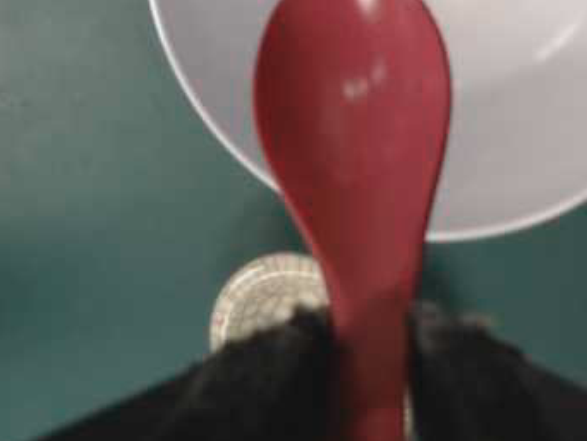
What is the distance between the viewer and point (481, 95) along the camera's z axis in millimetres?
318

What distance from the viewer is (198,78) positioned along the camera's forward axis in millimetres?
300

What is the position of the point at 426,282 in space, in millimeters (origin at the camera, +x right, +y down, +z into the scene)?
(44, 20, 364)

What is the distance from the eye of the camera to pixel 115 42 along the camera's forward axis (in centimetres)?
38.1

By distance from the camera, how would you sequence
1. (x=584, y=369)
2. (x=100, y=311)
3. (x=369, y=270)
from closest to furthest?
(x=369, y=270) → (x=584, y=369) → (x=100, y=311)

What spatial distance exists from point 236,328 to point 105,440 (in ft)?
0.887

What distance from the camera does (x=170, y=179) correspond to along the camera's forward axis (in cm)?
38.5

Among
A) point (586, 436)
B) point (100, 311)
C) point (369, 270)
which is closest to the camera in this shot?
point (586, 436)

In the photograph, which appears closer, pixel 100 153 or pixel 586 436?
pixel 586 436

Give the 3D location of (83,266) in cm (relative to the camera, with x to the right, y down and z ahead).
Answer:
(-7.5, 1.7, 40.4)

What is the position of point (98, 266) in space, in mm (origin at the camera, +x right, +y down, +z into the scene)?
(-69, 17, 402)

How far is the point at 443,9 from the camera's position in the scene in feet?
1.090

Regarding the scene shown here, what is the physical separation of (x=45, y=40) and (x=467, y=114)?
0.155 m

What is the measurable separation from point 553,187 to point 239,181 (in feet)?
0.423

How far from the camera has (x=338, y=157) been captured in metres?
0.169

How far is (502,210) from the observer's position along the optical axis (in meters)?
0.282

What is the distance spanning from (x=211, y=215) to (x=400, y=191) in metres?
0.222

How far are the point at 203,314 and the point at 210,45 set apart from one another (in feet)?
0.391

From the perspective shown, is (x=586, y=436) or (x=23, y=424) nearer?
(x=586, y=436)

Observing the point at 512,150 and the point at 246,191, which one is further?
the point at 246,191

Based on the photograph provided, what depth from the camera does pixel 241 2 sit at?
0.317 meters

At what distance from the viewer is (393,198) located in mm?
165

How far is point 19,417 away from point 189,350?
0.257ft
